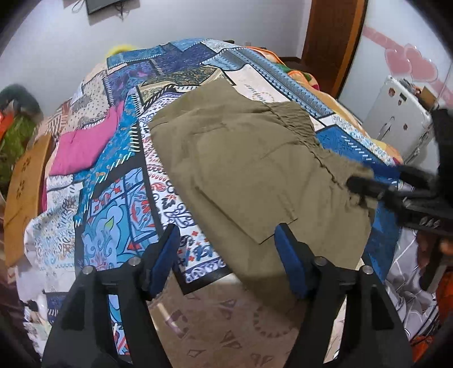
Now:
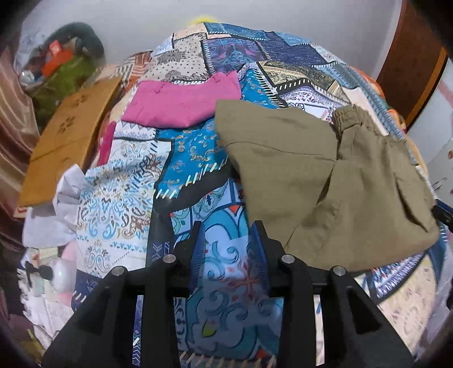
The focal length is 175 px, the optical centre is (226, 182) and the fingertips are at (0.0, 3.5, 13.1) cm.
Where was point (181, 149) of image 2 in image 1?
[88, 185]
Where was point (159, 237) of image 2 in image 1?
[80, 254]
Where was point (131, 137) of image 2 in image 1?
[57, 187]
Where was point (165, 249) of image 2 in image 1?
[84, 261]
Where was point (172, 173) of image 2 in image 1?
[82, 206]
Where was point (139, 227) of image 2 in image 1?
[68, 250]
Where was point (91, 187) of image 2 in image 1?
[38, 231]
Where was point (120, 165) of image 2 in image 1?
[50, 211]
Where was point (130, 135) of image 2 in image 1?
[56, 186]
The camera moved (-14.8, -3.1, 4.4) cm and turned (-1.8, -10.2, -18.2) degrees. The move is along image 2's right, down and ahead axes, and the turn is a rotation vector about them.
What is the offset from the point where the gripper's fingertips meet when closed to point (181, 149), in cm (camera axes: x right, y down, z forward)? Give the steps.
Match in image 1: (88, 185)
Lens distortion: too large to triangulate
Estimated depth: about 27.9 cm
Right of the camera: about -7.6 cm
Down from the camera: about -5.5 cm
From the fingertips = (right, down, depth) - fingertips = (-7.6, -5.5, 27.9) - (0.0, 3.5, 13.1) = (-7.6, -9.0, 14.8) cm
Between the fingers? no
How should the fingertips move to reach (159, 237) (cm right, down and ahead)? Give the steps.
Match in image 1: (80, 254)
Lens distortion: too large to triangulate
Estimated depth: about 19.3 cm
Right of the camera: about -8.1 cm
Down from the camera: about 6.7 cm
From the fingertips = (right, down, depth) - fingertips = (-8.1, 6.7, 19.3) - (0.0, 3.5, 13.1) = (-8.1, 3.2, 6.2) cm
Between the fingers? no
